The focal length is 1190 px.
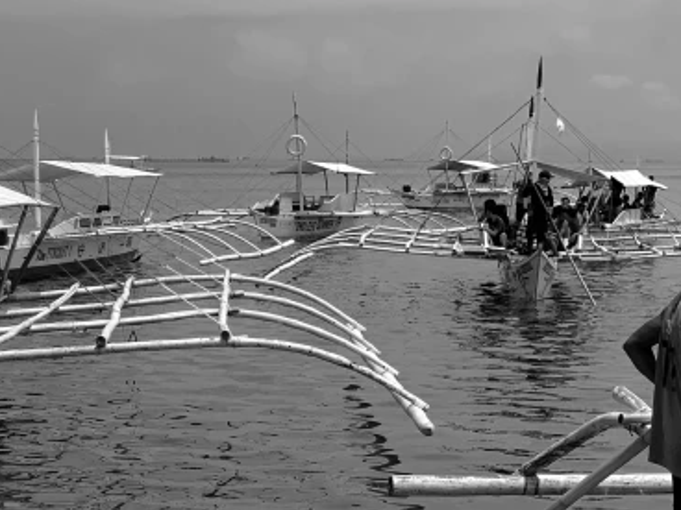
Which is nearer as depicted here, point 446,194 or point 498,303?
point 498,303

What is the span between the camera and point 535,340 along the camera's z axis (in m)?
22.4

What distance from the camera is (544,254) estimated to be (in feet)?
88.5

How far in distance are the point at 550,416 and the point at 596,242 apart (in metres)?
18.0

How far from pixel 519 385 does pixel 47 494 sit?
8.63m

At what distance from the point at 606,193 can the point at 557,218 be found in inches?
324

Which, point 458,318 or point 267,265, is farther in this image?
point 267,265

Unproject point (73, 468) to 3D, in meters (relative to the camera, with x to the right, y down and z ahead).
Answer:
(-2.87, 2.30, 12.53)

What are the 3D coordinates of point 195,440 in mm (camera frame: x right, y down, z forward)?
(-1722, 2209, 13954)

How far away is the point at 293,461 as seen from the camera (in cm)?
1303

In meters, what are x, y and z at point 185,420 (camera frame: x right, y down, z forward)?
(-1.98, 2.13, 15.09)

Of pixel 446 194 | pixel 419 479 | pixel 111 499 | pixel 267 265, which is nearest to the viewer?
pixel 419 479

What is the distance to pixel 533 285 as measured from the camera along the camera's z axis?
2726cm

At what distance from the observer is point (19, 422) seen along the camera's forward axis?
1469 centimetres

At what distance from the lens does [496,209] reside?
30343mm

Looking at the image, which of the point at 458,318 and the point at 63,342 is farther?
the point at 458,318

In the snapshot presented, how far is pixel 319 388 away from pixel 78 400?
11.4ft

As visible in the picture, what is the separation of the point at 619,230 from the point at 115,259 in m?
15.2

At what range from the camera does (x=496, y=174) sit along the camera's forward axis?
7155 centimetres

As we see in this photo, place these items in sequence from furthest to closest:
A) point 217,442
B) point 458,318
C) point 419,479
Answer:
point 458,318, point 217,442, point 419,479

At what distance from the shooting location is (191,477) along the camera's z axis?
12204mm

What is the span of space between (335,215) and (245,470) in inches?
1144

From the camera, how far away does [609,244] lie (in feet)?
117
